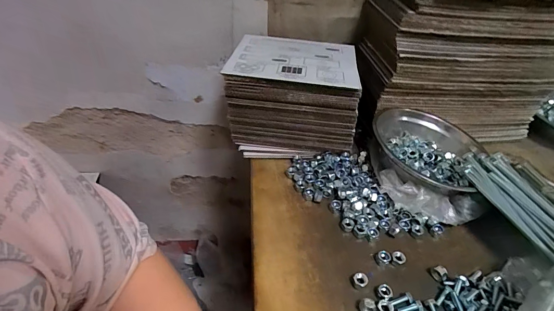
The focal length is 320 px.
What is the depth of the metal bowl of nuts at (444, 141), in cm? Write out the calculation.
Edge pixels: (376, 113), (486, 152)
True span ~ 20.3 cm
Span in the image = sqrt((486 - 376)**2 + (152 - 113)**2) = 117 px
Distance = focal length * true span / span in the image = 320 * 20.3 / 117 = 55.5 cm
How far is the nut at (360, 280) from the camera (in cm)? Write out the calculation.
Edge pixels: (350, 280), (368, 280)
True span ~ 2.3 cm
Span in the image = 368 - 350 = 18 px
Distance = focal length * true span / span in the image = 320 * 2.3 / 18 = 40.9 cm
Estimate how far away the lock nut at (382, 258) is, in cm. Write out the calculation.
Edge pixels: (374, 257), (391, 257)
True span ~ 2.4 cm
Span in the image = 391 - 374 = 17 px
Distance = focal length * true span / span in the image = 320 * 2.4 / 17 = 45.2 cm
